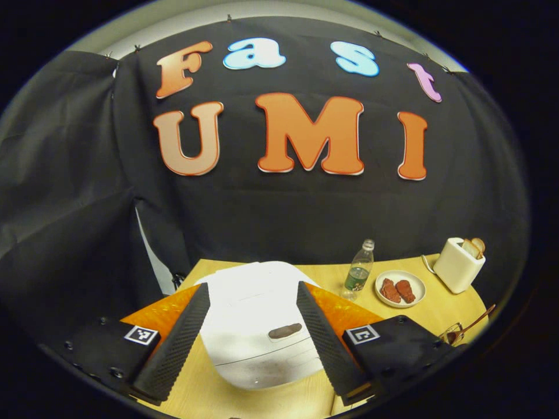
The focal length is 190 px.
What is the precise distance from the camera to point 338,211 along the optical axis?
65.4 centimetres

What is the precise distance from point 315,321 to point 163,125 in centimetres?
84.6

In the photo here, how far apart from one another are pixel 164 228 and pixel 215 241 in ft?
1.100

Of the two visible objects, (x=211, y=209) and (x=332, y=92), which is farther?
(x=211, y=209)

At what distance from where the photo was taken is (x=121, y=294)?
1.813ft

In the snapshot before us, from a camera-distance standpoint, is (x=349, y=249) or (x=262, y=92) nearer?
(x=262, y=92)

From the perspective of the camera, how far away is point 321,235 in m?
0.695

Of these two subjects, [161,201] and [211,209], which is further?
[161,201]

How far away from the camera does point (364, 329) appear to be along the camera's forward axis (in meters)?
0.071

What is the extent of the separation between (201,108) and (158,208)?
593mm

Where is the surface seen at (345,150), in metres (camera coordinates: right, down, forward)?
(0.226, -0.222, 0.571)

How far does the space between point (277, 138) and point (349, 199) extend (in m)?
0.345

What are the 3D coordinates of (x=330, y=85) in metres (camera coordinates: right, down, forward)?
(0.198, -0.478, 0.492)

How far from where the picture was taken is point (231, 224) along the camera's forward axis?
0.719 m

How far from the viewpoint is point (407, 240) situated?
673 mm

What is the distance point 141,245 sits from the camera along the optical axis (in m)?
0.771

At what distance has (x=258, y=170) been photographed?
24.46 inches

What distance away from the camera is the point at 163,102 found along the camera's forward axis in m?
0.538

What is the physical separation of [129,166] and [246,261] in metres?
0.771

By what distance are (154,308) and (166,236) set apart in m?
0.943

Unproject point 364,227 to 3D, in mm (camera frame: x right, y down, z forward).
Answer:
(332, 76, 670)
